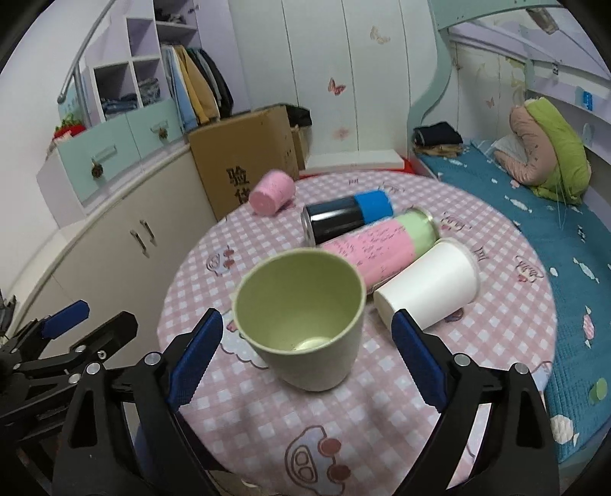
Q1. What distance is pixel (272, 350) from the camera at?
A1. 107 millimeters

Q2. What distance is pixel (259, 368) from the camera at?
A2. 198 millimeters

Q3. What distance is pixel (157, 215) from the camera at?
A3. 816 millimeters

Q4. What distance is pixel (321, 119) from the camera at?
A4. 1454 millimeters

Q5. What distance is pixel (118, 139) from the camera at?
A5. 645 millimeters

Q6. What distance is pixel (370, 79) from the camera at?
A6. 1224 millimeters

